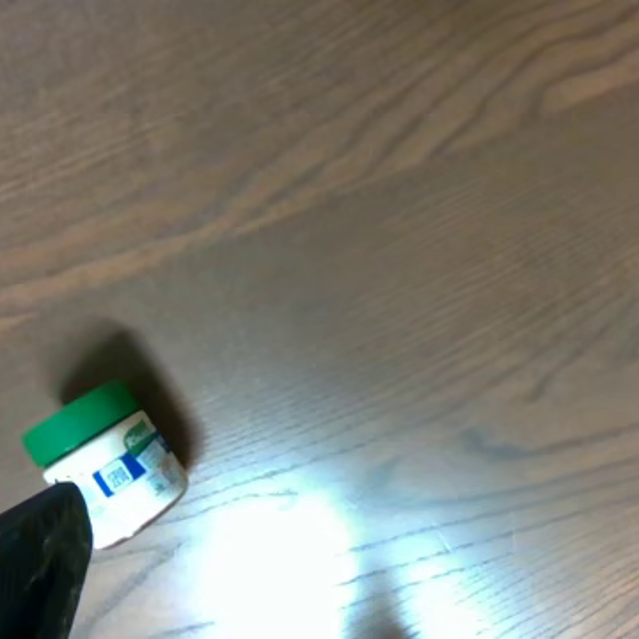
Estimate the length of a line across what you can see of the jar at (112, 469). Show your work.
Actual size ≈ 8.1 cm
Endpoints: (66, 407), (149, 520)
Apparent size = √((149 − 66)² + (520 − 407)²) = 140 px
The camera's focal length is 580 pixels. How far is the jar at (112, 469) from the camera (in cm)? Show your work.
Depth = focal length × actual size ÷ apparent size = 580 × 8.1 ÷ 140 = 33.6 cm
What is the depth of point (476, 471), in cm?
40.2
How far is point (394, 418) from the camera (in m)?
0.397
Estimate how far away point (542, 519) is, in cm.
40.7
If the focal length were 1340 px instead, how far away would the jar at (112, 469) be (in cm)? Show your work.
Depth = focal length × actual size ÷ apparent size = 1340 × 8.1 ÷ 140 = 77.5 cm
